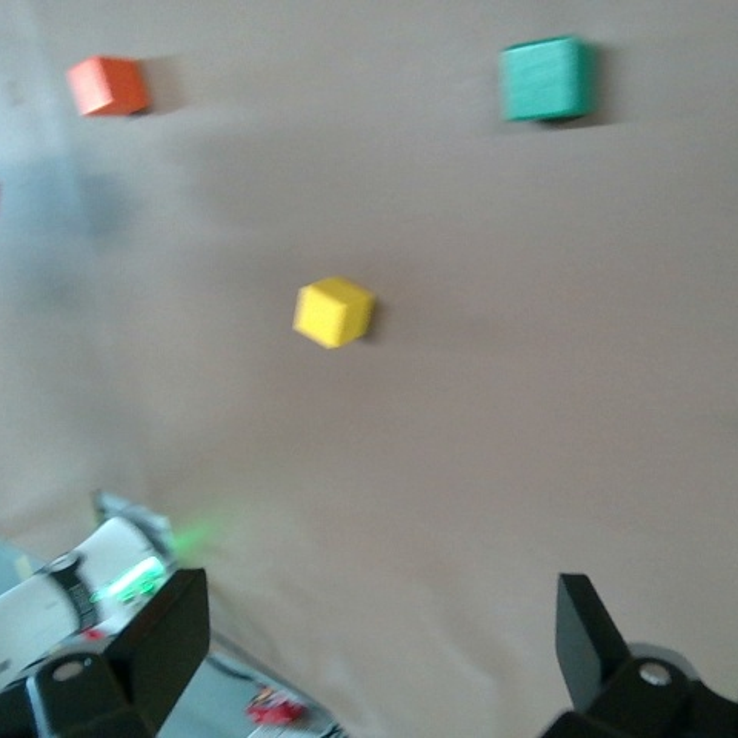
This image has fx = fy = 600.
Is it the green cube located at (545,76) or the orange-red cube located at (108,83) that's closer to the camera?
The green cube.
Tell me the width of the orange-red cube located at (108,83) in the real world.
~7.8 cm.
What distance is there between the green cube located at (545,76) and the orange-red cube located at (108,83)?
~50.1 cm.
